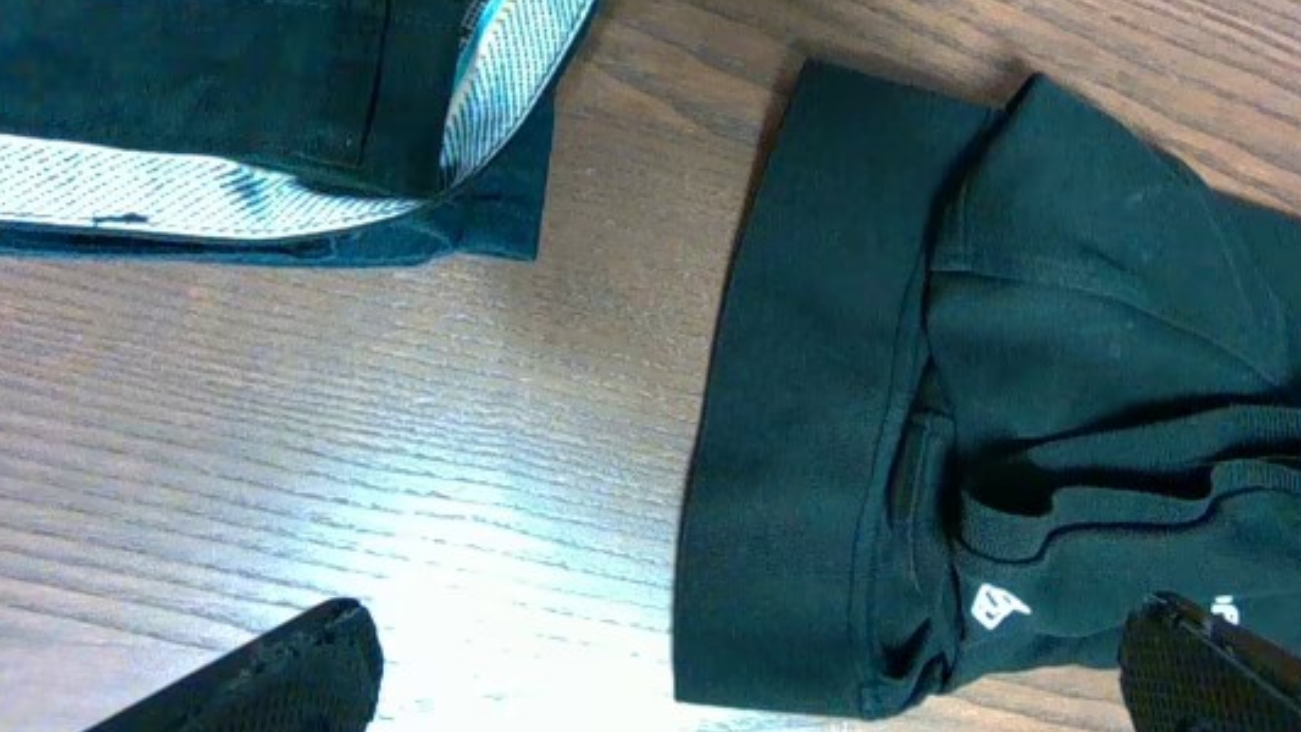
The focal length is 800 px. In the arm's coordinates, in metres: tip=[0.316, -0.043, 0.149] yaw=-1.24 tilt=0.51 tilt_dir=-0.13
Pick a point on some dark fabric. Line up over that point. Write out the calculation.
Dark fabric: at (294, 84)
Where the gripper would land: (628, 460)
Error right in the image ≈ -0.077 m
Error up in the image ≈ 0.090 m
Image right, in the arm's axes = (cos(yaw), sin(yaw)) = (cos(-1.24), sin(-1.24)) = (0.325, -0.946)
Image up, in the arm's axes = (-sin(yaw), cos(yaw)) = (0.946, 0.325)
Move = error right × image right + error up × image up = -0.077 × (0.325, -0.946) + 0.090 × (0.946, 0.325) = (0.060, 0.102) m
Target = tip + move = (0.316, -0.043) + (0.060, 0.102) = (0.376, 0.059) m
Length of the move = √(0.060² + 0.102²) = 0.118 m
Lined up to begin with (within 0.02 m)? 0.118 ≥ 0.02, so no
